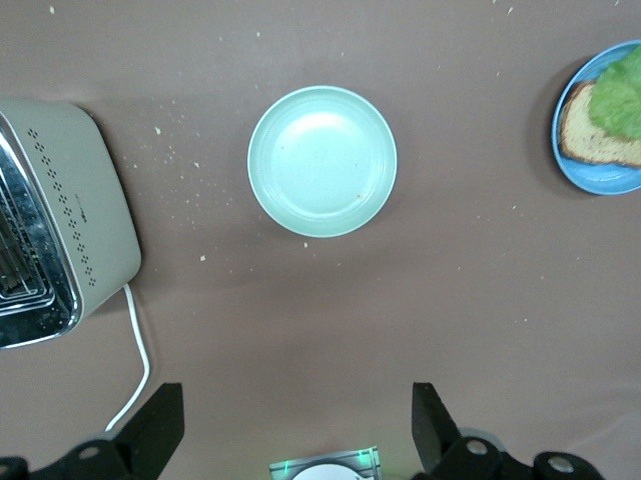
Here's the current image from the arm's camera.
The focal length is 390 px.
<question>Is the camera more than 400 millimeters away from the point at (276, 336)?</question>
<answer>Yep.</answer>
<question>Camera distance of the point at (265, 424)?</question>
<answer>659 millimeters.</answer>
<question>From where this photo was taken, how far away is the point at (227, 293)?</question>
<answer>586 millimeters.</answer>
